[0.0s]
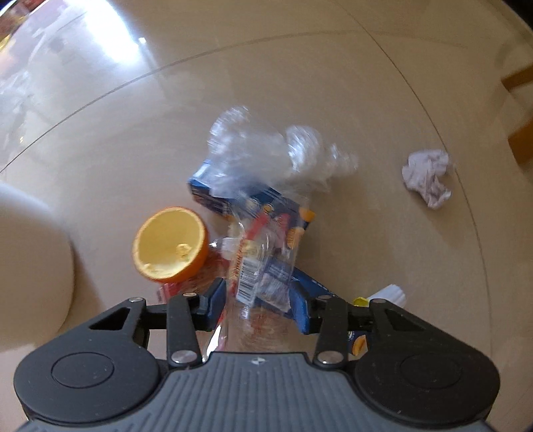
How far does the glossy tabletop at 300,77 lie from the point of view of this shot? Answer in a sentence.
The z-distance from the camera to the glossy tabletop at 300,77 is 28.5 cm.
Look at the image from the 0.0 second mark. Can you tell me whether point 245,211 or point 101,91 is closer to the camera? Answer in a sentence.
Of point 245,211 and point 101,91, the lower depth value goes to point 245,211.
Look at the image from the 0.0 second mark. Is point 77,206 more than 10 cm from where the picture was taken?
Yes
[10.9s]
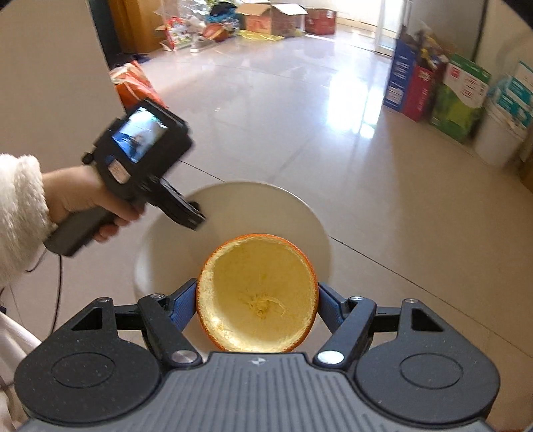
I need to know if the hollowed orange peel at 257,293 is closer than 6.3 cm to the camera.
No
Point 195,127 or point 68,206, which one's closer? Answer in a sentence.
Looking at point 68,206 and point 195,127, what sits nearer the lens is point 68,206.
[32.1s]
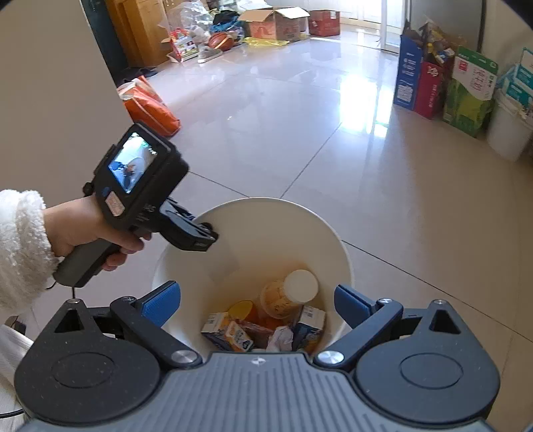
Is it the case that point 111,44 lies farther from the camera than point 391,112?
Yes
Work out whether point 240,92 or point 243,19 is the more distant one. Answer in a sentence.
Looking at point 240,92 and point 243,19, the one further back is point 243,19.
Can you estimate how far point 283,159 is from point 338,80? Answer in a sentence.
A straight line from point 338,80 to point 283,159 would be 68.9 cm long.
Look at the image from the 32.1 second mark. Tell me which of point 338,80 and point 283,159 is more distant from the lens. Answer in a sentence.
Comparing how far point 338,80 and point 283,159 are from the camera, the farther is point 338,80.
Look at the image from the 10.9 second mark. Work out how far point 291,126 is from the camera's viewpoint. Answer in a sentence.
The camera sees point 291,126 at a depth of 80.9 cm.
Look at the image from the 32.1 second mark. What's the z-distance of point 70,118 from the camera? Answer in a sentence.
From the look of it, point 70,118 is 61.6 cm from the camera.
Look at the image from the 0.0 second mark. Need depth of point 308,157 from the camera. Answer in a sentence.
The camera is separated from point 308,157 by 20.6 cm.
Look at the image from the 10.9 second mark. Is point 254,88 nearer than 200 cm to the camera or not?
Yes
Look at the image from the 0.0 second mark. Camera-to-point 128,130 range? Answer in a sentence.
From the look of it, point 128,130 is 28.2 cm from the camera.
